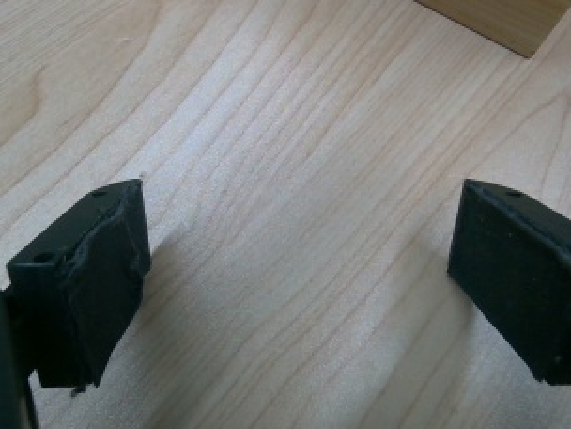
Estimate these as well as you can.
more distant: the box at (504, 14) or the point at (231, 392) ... the box at (504, 14)
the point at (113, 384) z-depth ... 9 cm
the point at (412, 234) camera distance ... 11 cm
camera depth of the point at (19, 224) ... 10 cm
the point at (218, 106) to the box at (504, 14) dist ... 9 cm
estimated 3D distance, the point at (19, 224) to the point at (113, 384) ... 5 cm
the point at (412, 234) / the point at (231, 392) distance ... 6 cm
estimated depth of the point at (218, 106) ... 12 cm
